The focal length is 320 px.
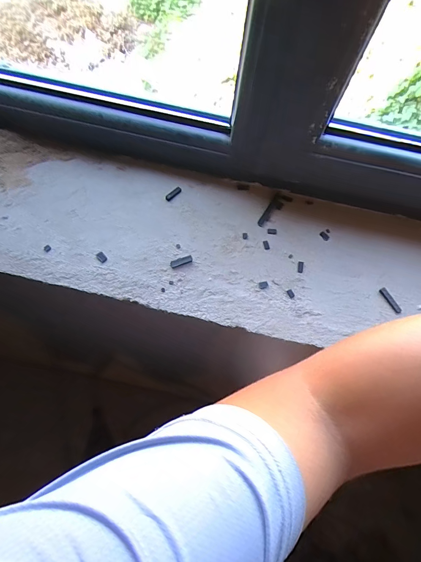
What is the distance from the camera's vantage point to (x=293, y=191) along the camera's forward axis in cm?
49.2

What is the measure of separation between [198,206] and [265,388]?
322 millimetres

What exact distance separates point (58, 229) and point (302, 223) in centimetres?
35.2

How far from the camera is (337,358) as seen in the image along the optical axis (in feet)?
0.697

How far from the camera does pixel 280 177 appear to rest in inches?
18.38

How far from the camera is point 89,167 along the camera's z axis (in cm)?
48.8

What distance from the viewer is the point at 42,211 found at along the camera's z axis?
0.443 metres

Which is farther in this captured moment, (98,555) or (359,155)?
(359,155)

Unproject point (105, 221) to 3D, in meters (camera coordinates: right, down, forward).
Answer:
(-0.150, -0.084, 0.455)

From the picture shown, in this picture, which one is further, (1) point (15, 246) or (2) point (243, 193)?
(2) point (243, 193)

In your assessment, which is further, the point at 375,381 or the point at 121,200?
the point at 121,200

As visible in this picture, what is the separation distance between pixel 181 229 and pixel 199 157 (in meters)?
0.117

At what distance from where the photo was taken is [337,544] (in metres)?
1.838

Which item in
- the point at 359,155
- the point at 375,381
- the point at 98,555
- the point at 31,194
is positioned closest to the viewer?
the point at 98,555

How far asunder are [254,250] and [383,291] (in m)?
0.188

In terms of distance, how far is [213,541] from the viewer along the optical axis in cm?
13.6

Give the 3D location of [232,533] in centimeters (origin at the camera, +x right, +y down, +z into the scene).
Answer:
(1.0, 11.1, 14.1)

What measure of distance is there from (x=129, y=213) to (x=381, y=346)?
0.369 metres

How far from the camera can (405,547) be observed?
1812 mm

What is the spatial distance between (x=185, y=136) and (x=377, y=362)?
392mm

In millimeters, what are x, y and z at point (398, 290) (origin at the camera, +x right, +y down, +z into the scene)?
(265, 13, 448)

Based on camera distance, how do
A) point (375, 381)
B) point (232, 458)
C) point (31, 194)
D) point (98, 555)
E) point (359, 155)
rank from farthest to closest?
point (31, 194), point (359, 155), point (375, 381), point (232, 458), point (98, 555)

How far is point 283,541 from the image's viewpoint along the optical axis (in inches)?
6.05
